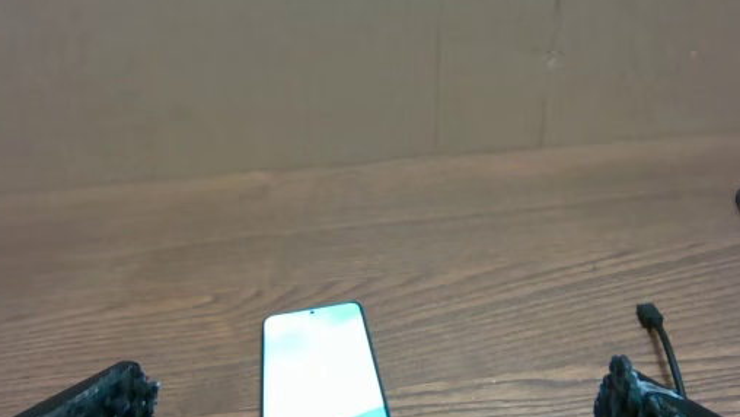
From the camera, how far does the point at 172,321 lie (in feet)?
1.206

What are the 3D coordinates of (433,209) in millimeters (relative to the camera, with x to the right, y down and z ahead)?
(68, 1, 506)

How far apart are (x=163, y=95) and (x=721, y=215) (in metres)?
0.622

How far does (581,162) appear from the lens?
591 mm

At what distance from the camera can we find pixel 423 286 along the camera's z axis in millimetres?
390

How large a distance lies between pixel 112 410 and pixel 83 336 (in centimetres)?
32.9

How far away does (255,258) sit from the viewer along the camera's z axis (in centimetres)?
43.8

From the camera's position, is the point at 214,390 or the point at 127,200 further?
the point at 127,200

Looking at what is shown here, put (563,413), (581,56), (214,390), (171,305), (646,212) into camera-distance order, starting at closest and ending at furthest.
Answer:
(563,413) → (214,390) → (171,305) → (646,212) → (581,56)

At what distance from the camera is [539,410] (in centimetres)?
27.9

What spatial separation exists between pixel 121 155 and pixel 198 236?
20.1 cm

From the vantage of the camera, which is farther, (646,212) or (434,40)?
(434,40)

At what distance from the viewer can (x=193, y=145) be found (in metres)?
0.596

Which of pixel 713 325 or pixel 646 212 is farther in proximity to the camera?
pixel 646 212

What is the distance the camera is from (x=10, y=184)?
59.5 centimetres

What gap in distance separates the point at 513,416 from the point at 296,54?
1.480 feet

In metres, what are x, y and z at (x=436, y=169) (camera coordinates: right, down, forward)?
(0.083, -0.048, 0.594)

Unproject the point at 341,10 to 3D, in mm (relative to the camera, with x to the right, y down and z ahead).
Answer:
(-32, -225, 546)

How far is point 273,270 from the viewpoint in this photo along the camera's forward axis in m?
0.420

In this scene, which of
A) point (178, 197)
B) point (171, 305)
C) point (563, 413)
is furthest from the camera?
point (178, 197)

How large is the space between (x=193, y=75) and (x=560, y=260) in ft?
1.475

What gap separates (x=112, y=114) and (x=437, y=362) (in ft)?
1.587

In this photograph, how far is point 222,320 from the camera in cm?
36.6
